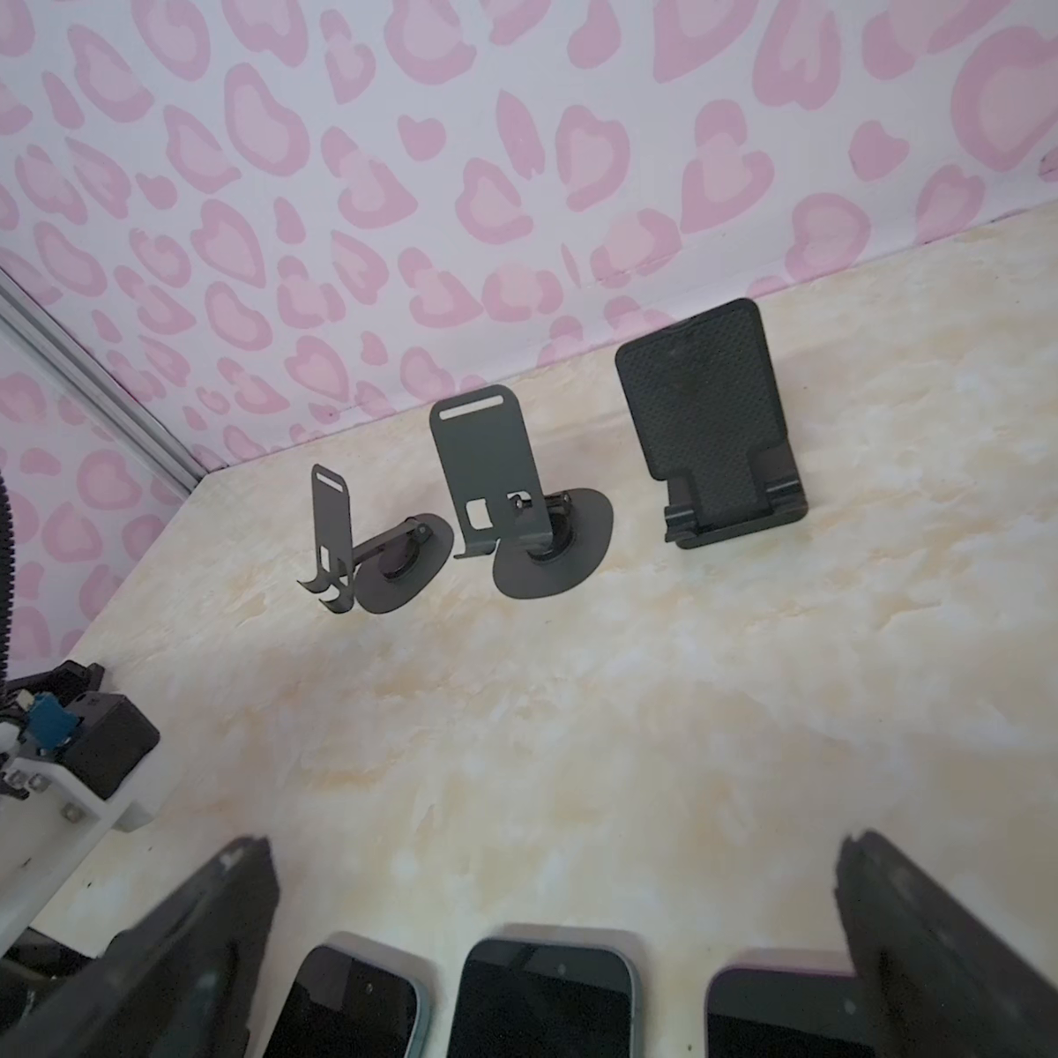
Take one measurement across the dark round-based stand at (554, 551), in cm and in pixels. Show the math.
Real span ≈ 8.4 cm
Edge pixels: (505, 594), (610, 504)
Apparent span = sqrt((610 - 505)^2 + (594 - 504)^2) = 138 px
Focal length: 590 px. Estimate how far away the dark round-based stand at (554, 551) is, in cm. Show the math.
Depth = focal length * real span / apparent span = 590 * 8.4 / 138 = 35.9 cm
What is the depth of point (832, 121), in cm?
39.1
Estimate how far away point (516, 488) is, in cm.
32.0
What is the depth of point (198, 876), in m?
0.08
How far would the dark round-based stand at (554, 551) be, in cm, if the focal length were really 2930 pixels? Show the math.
Depth = focal length * real span / apparent span = 2930 * 8.4 / 138 = 178.3 cm
